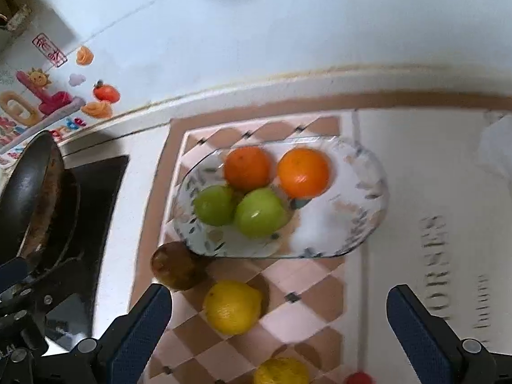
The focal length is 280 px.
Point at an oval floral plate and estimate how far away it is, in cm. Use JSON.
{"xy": [343, 218], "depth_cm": 32.6}
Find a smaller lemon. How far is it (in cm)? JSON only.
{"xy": [281, 381], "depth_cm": 23.3}
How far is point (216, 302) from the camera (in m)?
0.276
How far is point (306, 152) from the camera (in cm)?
32.0
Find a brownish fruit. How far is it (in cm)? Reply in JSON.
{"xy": [176, 266], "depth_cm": 31.3}
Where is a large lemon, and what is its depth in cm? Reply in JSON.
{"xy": [233, 307], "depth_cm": 27.3}
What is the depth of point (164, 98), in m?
0.449
